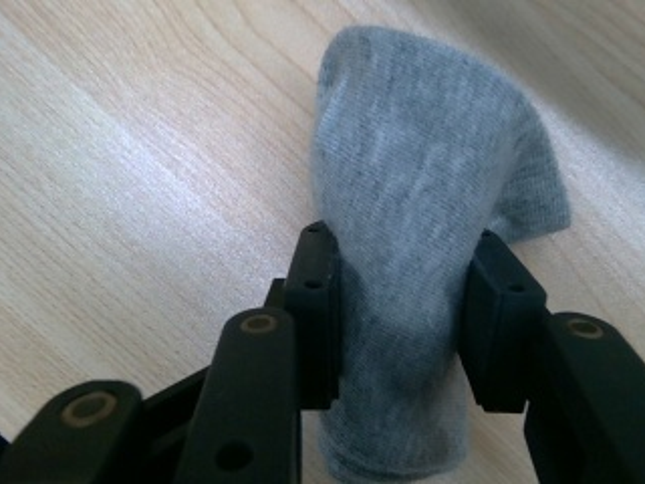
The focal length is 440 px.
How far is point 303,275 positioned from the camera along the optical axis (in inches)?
3.00

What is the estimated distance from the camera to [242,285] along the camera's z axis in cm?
11.9

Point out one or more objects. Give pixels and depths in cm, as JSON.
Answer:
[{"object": "grey sock", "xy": [416, 232], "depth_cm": 7.8}]

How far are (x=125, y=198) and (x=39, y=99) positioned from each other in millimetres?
34

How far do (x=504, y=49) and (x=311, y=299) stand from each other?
7.9 cm

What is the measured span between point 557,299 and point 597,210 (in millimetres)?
25

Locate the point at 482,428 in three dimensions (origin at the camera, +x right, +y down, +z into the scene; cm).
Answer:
(4.3, 5.0, 11.5)

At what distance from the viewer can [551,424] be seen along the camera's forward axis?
6.1 centimetres

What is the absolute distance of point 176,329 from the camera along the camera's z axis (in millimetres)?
123

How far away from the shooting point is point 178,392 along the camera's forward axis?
0.218 ft

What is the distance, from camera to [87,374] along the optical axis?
128mm

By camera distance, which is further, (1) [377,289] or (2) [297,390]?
(1) [377,289]

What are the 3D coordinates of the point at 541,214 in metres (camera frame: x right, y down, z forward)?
(0.050, -0.006, 0.096)

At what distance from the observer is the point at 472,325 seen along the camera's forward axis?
0.261 feet

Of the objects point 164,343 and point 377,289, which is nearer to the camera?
point 377,289

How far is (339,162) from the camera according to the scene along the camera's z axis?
0.266 ft

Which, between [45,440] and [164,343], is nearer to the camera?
[45,440]
